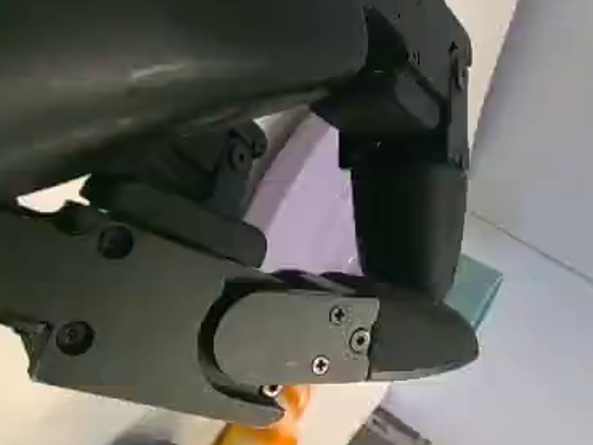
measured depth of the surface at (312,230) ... 0.406 metres
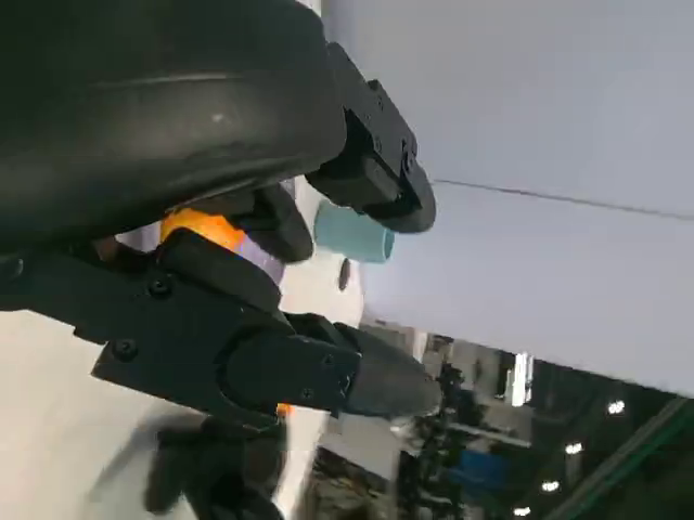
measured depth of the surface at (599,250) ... 0.529 metres
